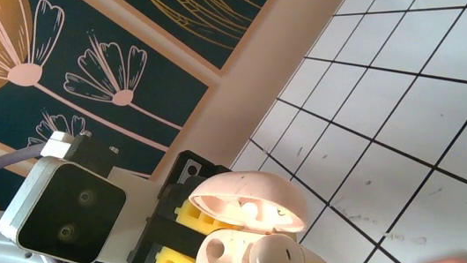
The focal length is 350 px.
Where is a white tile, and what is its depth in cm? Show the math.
Pixel: (437, 106)
Endpoints: (405, 151), (454, 82)
Size in pixels = √((454 - 405)² + (151 - 82)²) = 85 px
True size ≈ 9.4 cm
Distance from the camera = focal length · true size / size in pixels = 350 · 9.4 / 85 = 38.7 cm
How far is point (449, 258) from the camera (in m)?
0.290
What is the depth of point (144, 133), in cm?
73.1
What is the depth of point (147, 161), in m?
0.751
